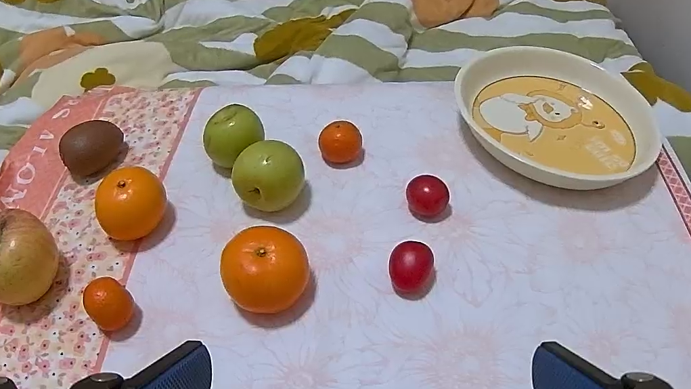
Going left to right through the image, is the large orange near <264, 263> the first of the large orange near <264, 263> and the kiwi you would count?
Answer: No
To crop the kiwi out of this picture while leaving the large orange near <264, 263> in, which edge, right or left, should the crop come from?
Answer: Left
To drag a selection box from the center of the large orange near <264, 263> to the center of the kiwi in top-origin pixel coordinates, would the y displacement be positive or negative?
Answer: Negative
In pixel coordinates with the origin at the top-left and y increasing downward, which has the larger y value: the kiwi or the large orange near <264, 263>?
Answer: The large orange
